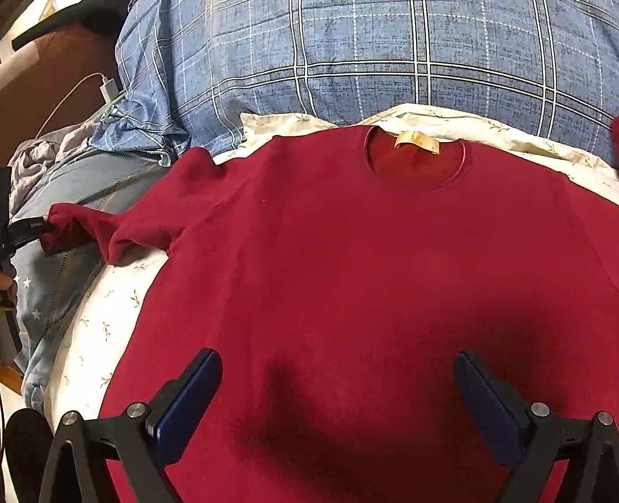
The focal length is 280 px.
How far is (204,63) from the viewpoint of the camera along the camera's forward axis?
34.0 centimetres

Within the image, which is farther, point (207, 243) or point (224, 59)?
point (224, 59)

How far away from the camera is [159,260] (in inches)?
9.22

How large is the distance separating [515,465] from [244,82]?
440 mm

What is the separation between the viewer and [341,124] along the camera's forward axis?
32.8 cm

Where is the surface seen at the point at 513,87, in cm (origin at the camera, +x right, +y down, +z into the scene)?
(21.8, -18.8, 20.4)

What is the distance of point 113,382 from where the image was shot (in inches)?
5.97

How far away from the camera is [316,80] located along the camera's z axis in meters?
0.297

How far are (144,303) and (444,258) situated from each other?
216 millimetres

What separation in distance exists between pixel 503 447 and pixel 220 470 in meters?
0.127

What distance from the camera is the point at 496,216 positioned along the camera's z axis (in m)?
0.160

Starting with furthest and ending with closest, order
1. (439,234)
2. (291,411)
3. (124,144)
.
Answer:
(124,144), (439,234), (291,411)

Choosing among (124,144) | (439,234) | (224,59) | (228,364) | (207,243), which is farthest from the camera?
(124,144)

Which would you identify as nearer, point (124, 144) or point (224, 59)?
point (224, 59)

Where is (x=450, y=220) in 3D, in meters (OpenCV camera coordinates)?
(0.094, -0.022, 0.169)

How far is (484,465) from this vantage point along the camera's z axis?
0.243 feet

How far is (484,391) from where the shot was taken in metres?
0.073

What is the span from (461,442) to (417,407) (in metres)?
0.028

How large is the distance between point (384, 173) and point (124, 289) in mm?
263

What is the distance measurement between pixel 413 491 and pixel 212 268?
17.9 cm

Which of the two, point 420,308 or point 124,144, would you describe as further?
point 124,144

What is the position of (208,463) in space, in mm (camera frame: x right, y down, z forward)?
(-56, 108, 105)

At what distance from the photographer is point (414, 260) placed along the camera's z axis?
152mm
